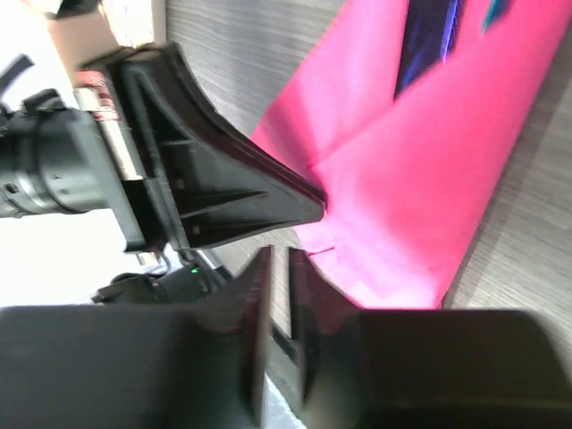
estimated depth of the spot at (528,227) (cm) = 12.2
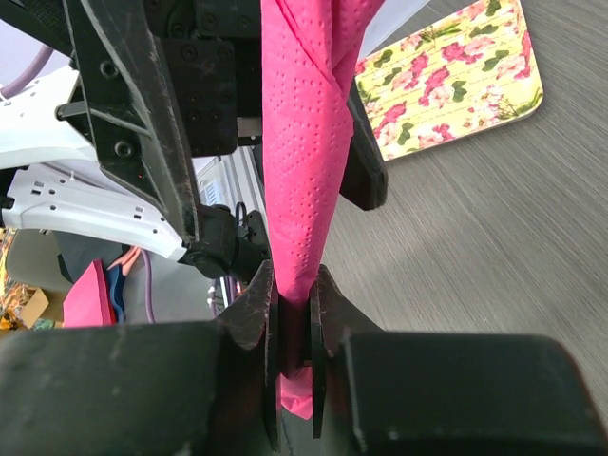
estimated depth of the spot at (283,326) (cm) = 11.2
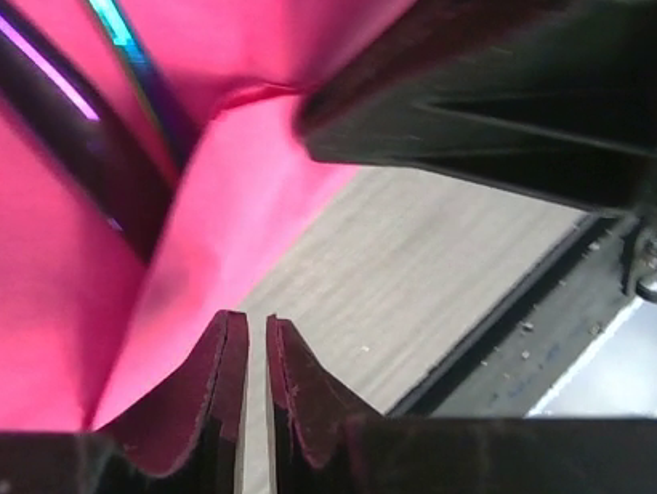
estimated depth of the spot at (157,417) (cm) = 8.3
